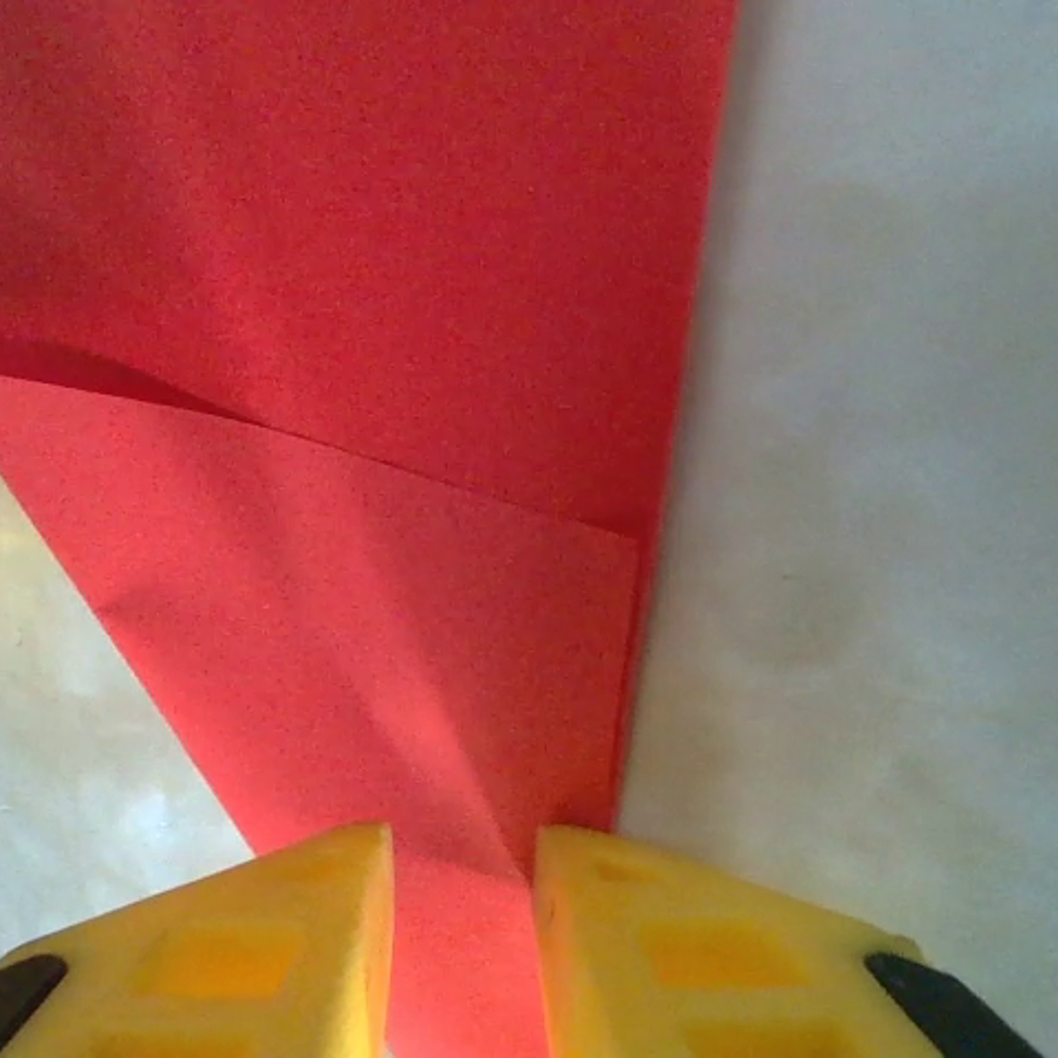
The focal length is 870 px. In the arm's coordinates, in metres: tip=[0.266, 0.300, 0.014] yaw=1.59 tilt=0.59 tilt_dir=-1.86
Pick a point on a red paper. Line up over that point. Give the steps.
Red paper: at (311, 336)
Spot straight below the gripper: (486, 850)
Offset right in the picture ≈ -0.020 m
Offset up in the picture ≈ 0.055 m
Picture right, in the arm's axes = (cos(yaw), sin(yaw)) = (cos(1.59), sin(1.59)) = (-0.019, 1.000)
Picture up, in the arm's axes = (-sin(yaw), cos(yaw)) = (-1.000, -0.019)
Move = offset right × picture right + offset up × picture up = -0.020 × (-0.019, 1.000) + 0.055 × (-1.000, -0.019) = (-0.055, -0.021) m
New position = tip + move = (0.266, 0.300) + (-0.055, -0.021) = (0.211, 0.279) m
Length of the move = √((-0.055)² + (-0.021)²) = 0.059 m
Lined up to begin with (within 0.02 m)? 0.059 ≥ 0.02, so no
